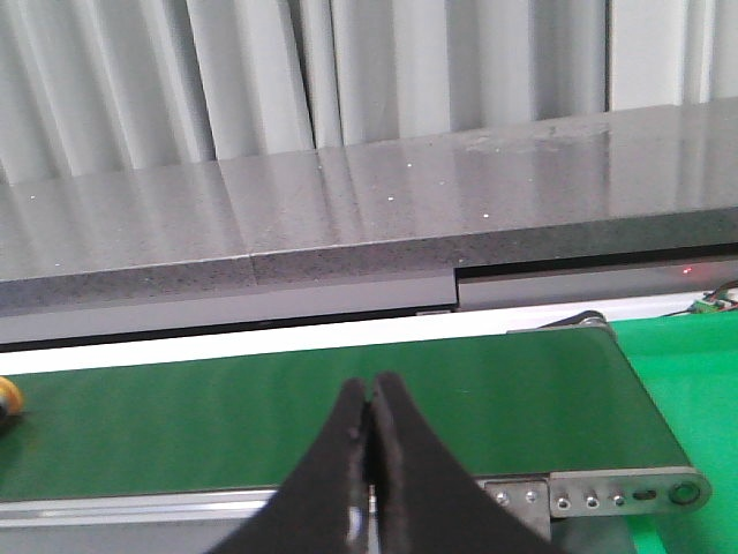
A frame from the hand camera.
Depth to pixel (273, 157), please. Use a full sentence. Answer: In camera coordinates, pixel (273, 157) has a depth of 1.113 metres.
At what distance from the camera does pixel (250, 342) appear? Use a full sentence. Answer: Along the camera's viewing axis, pixel (250, 342) is 0.636 metres out.
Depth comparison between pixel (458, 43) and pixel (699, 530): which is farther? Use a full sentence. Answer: Comparing pixel (699, 530) and pixel (458, 43), the more distant object is pixel (458, 43).
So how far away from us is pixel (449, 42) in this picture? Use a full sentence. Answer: Seen from the camera, pixel (449, 42) lies at a depth of 1.014 metres.
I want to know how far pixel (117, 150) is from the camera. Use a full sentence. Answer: The estimated depth of pixel (117, 150) from the camera is 1.170 metres.
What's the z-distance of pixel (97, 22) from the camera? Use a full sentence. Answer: Along the camera's viewing axis, pixel (97, 22) is 1.022 metres out.
